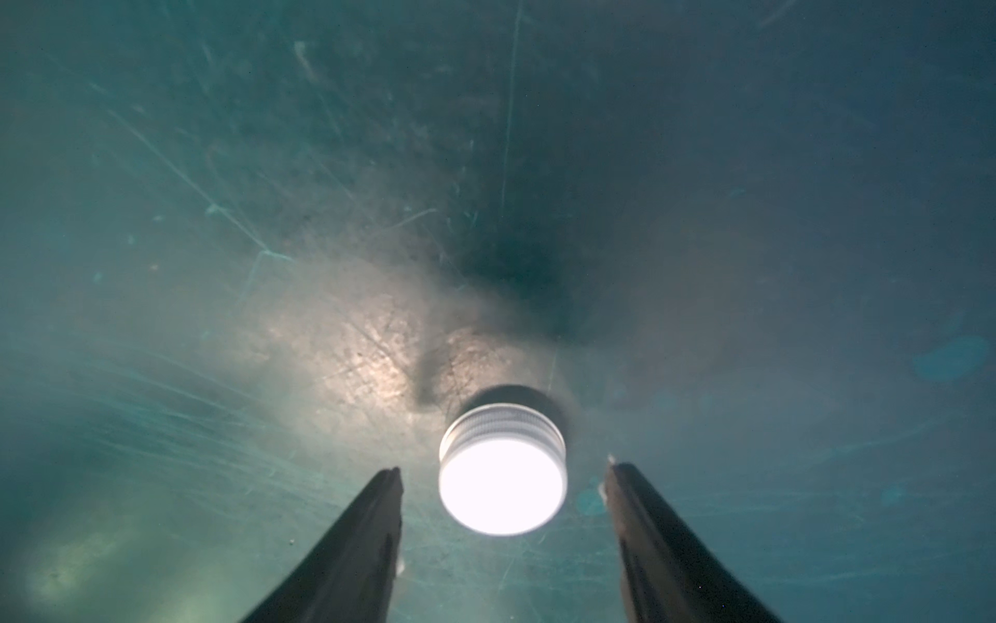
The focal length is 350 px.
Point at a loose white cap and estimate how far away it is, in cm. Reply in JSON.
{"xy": [502, 485], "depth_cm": 10.3}
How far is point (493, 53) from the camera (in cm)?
7.4
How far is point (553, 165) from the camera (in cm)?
8.3
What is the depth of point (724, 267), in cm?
9.2
